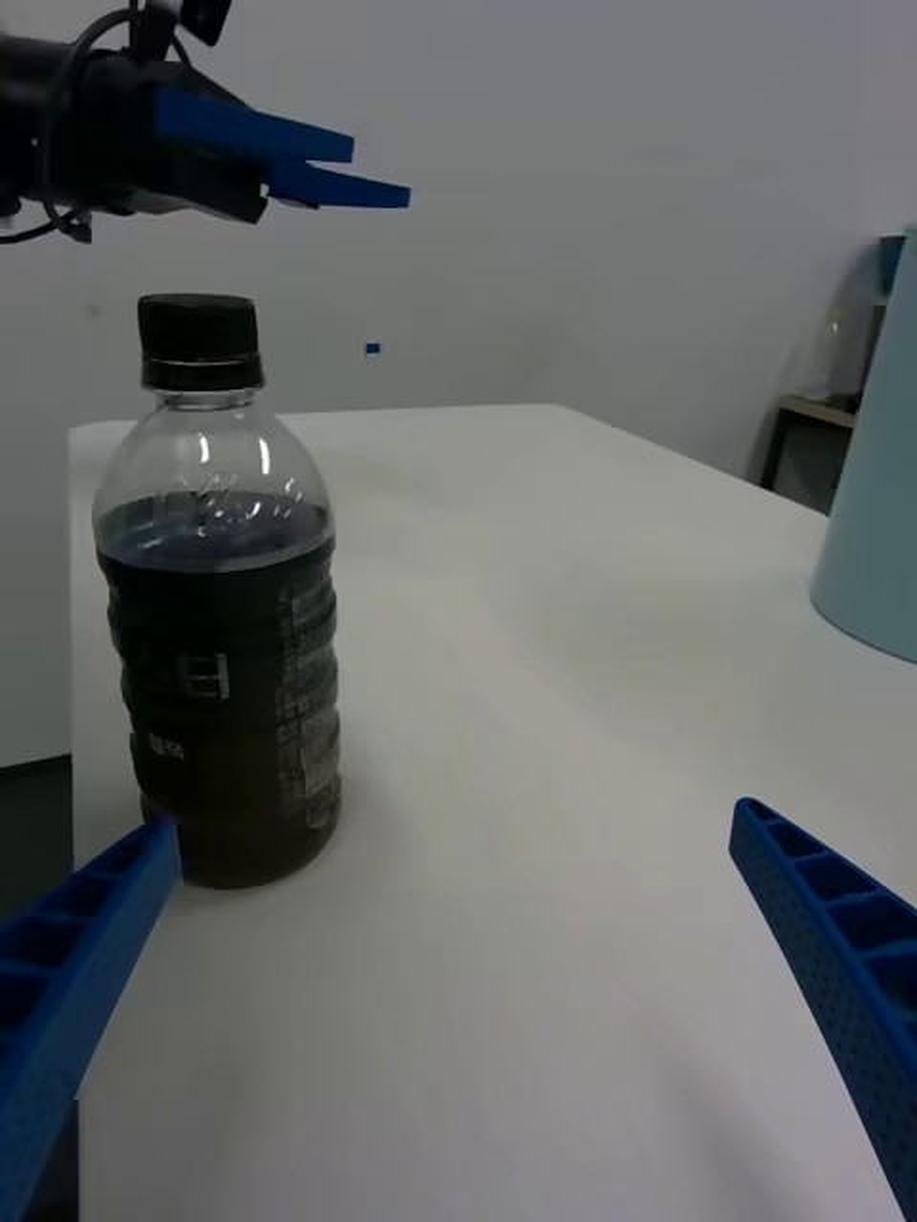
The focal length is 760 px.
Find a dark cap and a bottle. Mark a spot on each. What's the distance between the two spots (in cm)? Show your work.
Dark cap: pixel (180, 340), depth ≈ 18.8 cm
Bottle: pixel (214, 548), depth ≈ 19.7 cm
Offset in the image plane ≈ 5.2 cm
Depth offset = 19.7 - 18.8 = 0.9 cm
Distance = √(offset in the image plane² + depth offset²) = √(5.2² + 0.9²) = 5.3 cm
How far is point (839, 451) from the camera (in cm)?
202.7
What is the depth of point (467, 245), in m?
1.397
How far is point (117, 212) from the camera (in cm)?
47.2
